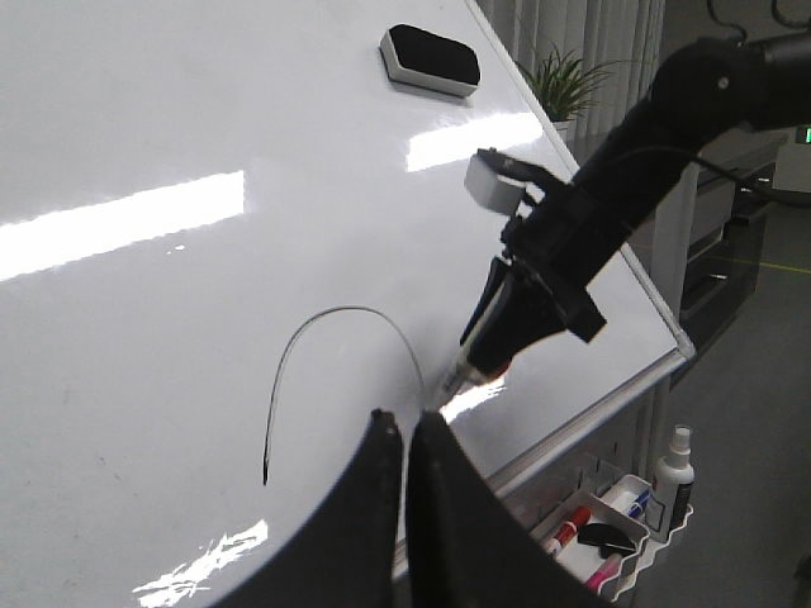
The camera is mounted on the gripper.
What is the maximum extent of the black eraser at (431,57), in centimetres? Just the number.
11.5
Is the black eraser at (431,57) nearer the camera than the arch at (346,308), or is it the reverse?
arch
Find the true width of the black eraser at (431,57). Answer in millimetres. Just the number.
63
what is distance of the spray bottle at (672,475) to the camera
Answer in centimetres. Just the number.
68.1
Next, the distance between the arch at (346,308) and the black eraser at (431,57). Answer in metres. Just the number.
0.314
